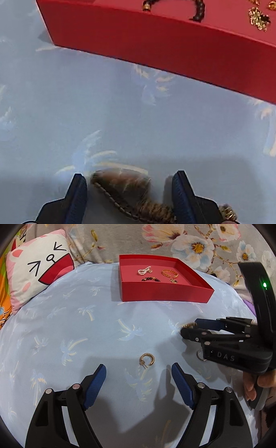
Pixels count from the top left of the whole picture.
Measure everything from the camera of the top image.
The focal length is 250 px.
[request] Say whether pixel 73,22 sits closer to the lens than the small gold charm @ 260,18 does. Yes or no?
[reply] Yes.
[request] how far between the small gold charm @ 260,18 and pixel 168,142
[reply] Roughly 16.0 centimeters.
[request] what is distance of pixel 8,47 to the camera
[reply] It's about 20.6 centimeters away.
[request] Is distance camera to pixel 118,58 smaller than 8 centimeters? Yes or no?
[reply] No.
[request] the depth at pixel 79,37?
[reply] The camera is 18.3 centimeters from pixel 79,37.
[request] How far does the camera sit from pixel 82,108?
[reply] 15.8 centimeters from the camera.
[request] In this image, which is closer: pixel 168,142 or pixel 246,22?
[reply] Pixel 168,142 is nearer the lens.
